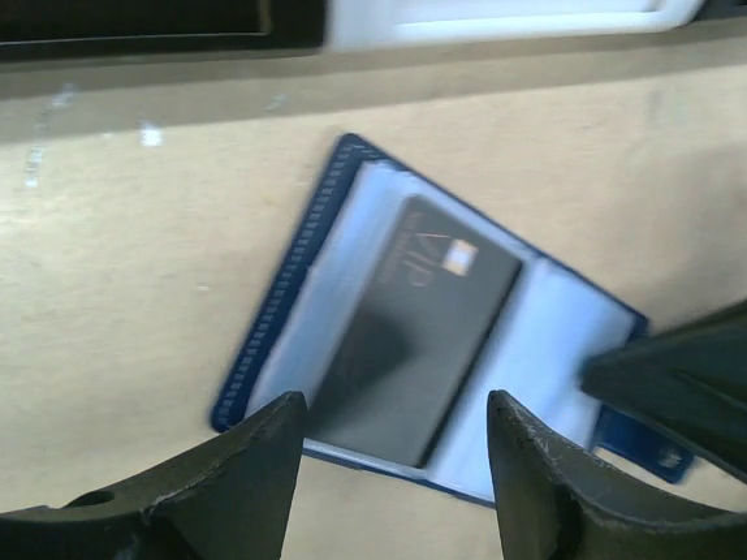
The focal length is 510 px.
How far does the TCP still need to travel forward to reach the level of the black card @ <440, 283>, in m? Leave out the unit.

0.043

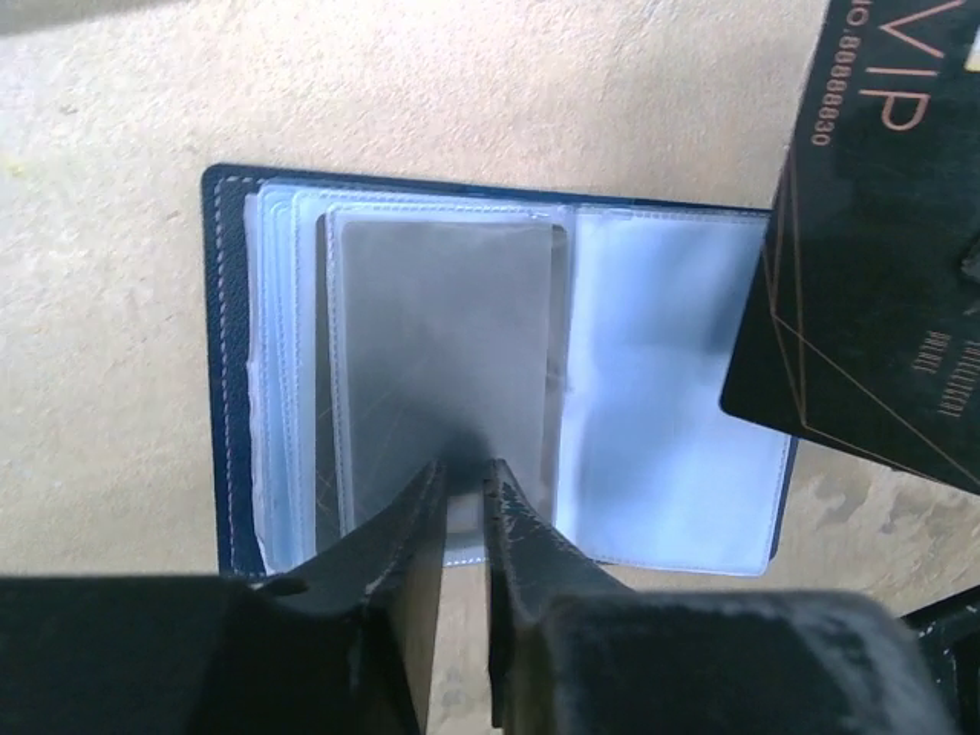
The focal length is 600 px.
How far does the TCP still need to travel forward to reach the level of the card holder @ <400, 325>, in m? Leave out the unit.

0.023

